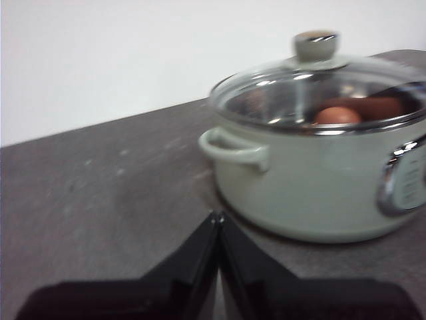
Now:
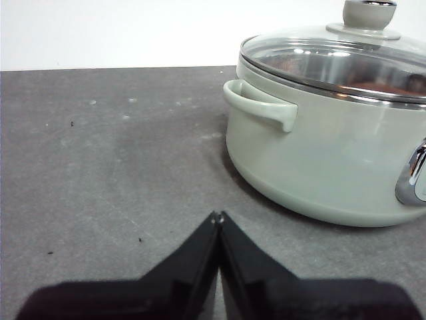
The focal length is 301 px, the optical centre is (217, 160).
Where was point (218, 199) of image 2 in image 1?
hidden
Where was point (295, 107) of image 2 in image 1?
[267, 147]
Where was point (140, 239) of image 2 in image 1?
hidden
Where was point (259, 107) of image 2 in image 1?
[234, 156]
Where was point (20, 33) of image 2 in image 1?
[9, 109]
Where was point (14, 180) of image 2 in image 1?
[26, 258]
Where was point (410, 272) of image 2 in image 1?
[409, 277]
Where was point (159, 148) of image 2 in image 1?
[156, 197]
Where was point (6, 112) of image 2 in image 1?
[8, 189]
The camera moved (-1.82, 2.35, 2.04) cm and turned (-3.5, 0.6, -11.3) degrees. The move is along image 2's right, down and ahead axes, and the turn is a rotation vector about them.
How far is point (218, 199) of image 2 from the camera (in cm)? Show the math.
Same point in image 1: hidden, so can't triangulate
Depth ≈ 32.4 cm
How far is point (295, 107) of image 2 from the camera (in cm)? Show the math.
Same point in image 1: (267, 147)
Lens distortion: small
Without the rotation = (267, 147) rotated by (3.5, -0.6, 11.3) degrees = (267, 138)
Shift in y = 138 − 107 = 31 px
Pixels from centre = 138 − 160 = -22 px
Depth = (focal length × move down − pixels from centre × move ahead) ÷ shift = (301 × 2.35 − (-22) × 2.04) ÷ 31 = (707.35 − (-44.88)) ÷ 31 = 752.23 ÷ 31 = 24.3 cm
